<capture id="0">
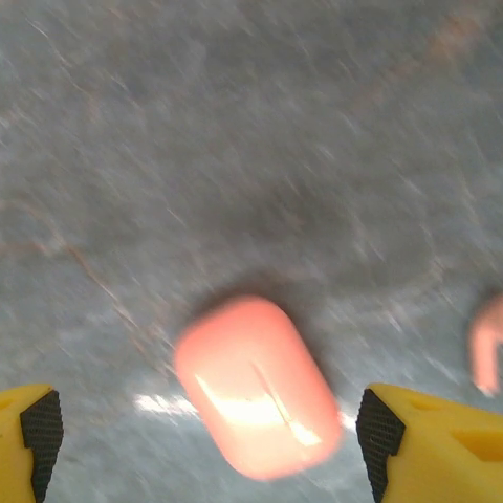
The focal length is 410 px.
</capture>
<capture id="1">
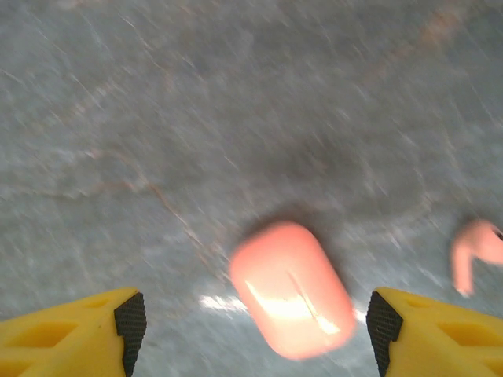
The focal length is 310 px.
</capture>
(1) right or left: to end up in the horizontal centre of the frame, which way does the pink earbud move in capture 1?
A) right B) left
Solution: B
